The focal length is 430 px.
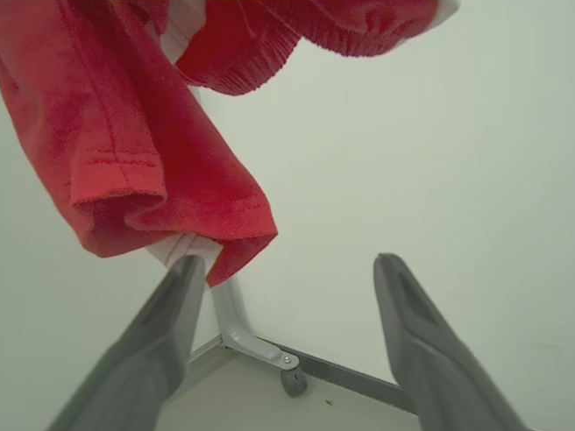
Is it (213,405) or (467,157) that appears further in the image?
(213,405)

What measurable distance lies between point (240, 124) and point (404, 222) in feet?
1.174

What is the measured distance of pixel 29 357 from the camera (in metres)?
0.667

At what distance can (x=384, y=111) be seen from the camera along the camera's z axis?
24.94 inches

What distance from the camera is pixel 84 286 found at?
2.391 feet

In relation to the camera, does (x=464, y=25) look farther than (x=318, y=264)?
No

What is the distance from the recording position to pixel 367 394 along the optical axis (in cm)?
80.7

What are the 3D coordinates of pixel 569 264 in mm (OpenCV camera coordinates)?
(365, 62, 527)

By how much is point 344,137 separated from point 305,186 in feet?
0.391

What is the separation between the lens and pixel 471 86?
0.549 metres

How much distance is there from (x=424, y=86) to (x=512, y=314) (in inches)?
13.69

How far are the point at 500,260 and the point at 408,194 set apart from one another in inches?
6.38

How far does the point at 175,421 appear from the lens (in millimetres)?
816

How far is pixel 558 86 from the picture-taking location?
0.488 m

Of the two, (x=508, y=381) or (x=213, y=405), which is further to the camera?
(x=213, y=405)

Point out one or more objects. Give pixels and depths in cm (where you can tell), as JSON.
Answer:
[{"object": "castor", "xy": [294, 382], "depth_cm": 82.9}, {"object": "clothing", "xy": [121, 126]}]

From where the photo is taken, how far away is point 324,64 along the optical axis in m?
0.674

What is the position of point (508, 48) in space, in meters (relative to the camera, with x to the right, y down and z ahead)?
(0.264, -0.199, 0.511)
